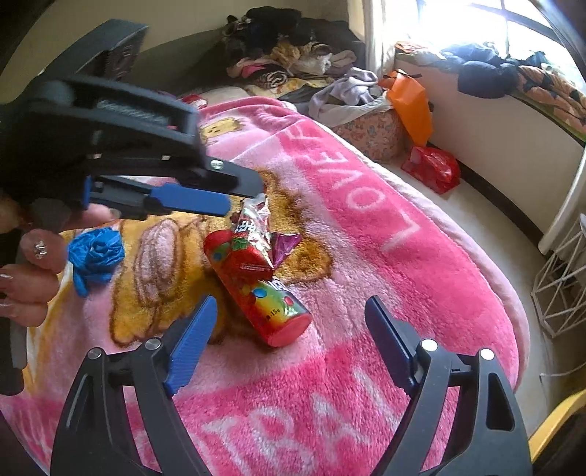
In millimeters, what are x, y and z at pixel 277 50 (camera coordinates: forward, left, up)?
(1092, 93, 1264)

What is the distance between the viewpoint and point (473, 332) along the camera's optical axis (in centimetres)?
10.9

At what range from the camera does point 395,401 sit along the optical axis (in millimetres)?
94

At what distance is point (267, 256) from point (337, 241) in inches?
2.88

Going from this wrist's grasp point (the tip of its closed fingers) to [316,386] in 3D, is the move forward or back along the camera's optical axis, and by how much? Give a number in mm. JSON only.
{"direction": "back", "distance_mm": 21}

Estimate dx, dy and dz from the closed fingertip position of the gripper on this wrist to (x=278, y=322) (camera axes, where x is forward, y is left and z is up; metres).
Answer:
(-0.018, 0.008, -0.006)

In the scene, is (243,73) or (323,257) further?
(243,73)

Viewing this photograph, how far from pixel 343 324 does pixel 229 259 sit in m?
0.083

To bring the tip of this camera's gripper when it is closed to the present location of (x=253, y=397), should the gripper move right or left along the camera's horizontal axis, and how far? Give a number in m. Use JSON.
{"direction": "left", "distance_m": 0.023}

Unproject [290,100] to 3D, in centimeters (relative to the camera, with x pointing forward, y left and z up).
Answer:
(131.4, 0.5, 94.7)

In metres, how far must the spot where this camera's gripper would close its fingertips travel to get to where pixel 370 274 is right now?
0.064

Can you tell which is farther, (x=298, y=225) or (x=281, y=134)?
(x=281, y=134)

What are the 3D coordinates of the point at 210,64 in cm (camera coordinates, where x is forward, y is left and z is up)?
(139.7, 69.7, 151.6)

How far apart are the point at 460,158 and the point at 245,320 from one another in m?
1.510

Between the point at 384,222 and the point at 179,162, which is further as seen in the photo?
the point at 384,222

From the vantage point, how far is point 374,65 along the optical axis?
113.4 cm

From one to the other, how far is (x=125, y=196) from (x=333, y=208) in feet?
0.559

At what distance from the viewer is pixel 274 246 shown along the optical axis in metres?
0.153

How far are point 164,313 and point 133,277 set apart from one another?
0.054 meters

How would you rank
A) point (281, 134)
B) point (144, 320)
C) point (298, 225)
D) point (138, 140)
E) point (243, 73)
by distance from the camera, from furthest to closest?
point (243, 73) → point (281, 134) → point (298, 225) → point (144, 320) → point (138, 140)

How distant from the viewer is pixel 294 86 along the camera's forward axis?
4.196 ft

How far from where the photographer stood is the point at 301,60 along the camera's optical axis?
1.161 metres

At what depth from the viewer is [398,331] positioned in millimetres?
80

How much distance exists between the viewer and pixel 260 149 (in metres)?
0.266

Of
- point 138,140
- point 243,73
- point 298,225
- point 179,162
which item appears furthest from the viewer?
point 243,73

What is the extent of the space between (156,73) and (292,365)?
2235 mm

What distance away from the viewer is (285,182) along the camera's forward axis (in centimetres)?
22.8
